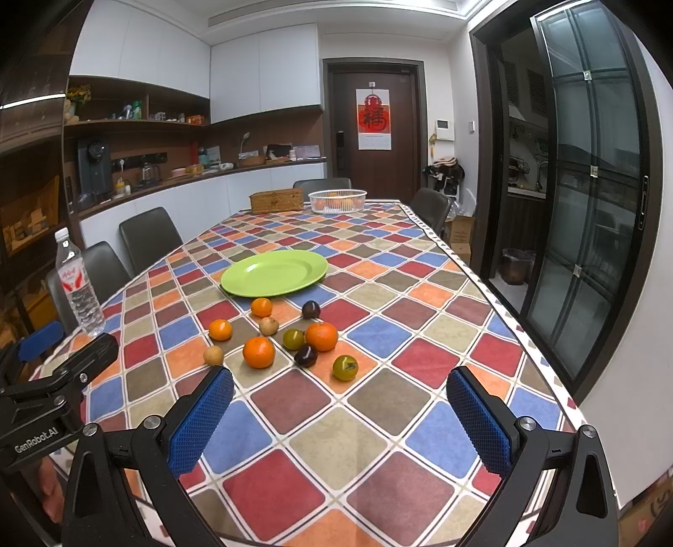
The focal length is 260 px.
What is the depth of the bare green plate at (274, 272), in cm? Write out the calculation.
Physical span: about 22.0 cm
Edges: (220, 280), (328, 267)
Apparent span = sqrt((328 - 220)^2 + (280 - 267)^2) = 109 px
Depth = focal length * physical span / apparent span = 260 * 22.0 / 109 = 52.5 cm
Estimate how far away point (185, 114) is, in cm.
172.0
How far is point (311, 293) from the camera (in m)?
0.46
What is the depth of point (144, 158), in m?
1.37
